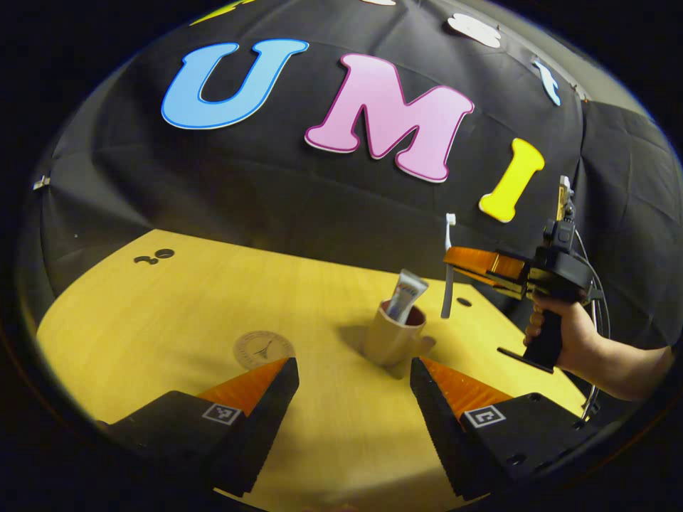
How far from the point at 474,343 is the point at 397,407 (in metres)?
0.288

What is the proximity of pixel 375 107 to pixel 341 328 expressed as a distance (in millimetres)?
522

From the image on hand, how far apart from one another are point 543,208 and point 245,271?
3.157 ft

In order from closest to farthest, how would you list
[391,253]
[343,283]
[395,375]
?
[395,375] < [343,283] < [391,253]

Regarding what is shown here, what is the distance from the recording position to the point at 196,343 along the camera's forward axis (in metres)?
0.244

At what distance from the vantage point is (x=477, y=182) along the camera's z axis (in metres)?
0.514

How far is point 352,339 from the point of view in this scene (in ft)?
1.151

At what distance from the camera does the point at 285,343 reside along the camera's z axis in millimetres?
305

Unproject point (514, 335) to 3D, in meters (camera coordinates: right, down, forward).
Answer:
(0.492, 0.258, 0.475)

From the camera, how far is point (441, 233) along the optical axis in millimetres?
589

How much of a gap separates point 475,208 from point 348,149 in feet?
1.300

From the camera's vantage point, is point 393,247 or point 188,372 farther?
point 393,247

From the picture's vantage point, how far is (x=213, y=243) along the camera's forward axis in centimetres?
54.2

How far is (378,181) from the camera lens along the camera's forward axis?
504mm

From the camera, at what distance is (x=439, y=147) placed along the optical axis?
1.510ft

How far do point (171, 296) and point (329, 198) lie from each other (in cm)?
41.1

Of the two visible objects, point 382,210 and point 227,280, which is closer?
point 227,280

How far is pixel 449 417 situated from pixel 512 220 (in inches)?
29.50

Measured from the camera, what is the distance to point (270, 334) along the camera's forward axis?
12.37 inches

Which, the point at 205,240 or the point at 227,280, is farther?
the point at 205,240

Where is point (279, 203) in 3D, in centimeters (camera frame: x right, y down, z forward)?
(-14.8, -14.1, 51.6)

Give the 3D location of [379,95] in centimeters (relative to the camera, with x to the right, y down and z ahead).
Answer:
(7.5, -40.7, 38.2)

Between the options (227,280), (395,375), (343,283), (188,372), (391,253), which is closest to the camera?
(188,372)
